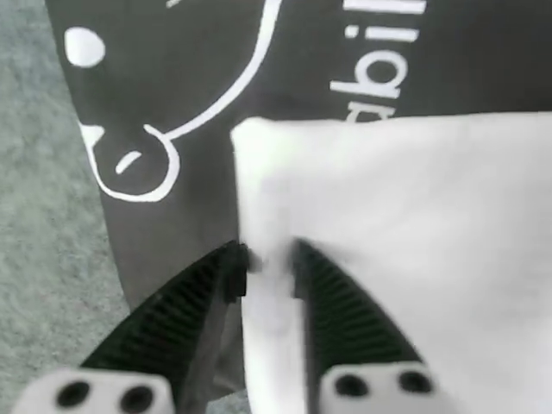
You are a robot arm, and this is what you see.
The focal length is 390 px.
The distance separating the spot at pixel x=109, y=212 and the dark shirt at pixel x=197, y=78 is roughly 5.6 centimetres.
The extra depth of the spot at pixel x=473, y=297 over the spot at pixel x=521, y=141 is 2.2 centimetres.
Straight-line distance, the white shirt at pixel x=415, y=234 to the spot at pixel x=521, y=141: 4.0 centimetres.
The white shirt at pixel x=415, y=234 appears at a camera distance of 12.7 centimetres.
